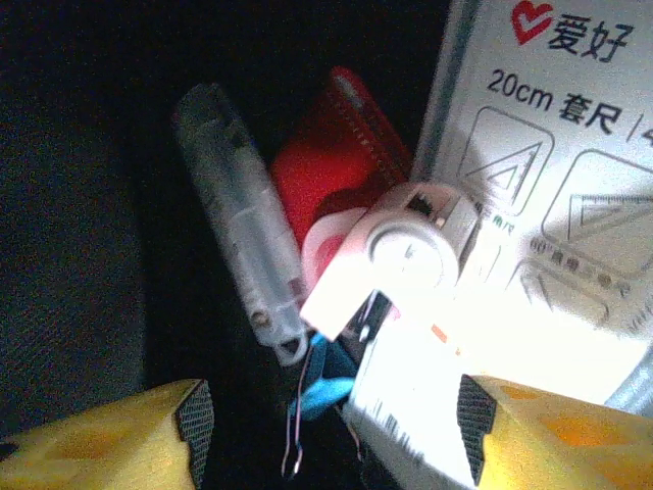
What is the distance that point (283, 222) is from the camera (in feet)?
0.578

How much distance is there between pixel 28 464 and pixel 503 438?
3.04 inches

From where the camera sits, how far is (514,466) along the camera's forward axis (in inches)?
2.65

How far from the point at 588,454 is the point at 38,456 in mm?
83

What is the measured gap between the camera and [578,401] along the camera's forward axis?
0.242 feet

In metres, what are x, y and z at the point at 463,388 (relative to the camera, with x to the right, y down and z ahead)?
(0.031, 0.033, 0.090)

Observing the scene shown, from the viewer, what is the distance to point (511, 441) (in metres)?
0.068

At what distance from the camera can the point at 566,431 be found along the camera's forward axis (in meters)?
0.071

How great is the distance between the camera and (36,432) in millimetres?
67

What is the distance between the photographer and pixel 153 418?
71 mm

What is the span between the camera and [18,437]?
6.6 centimetres

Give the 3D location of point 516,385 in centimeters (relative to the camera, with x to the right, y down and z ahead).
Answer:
(3.9, 2.9, 8.2)
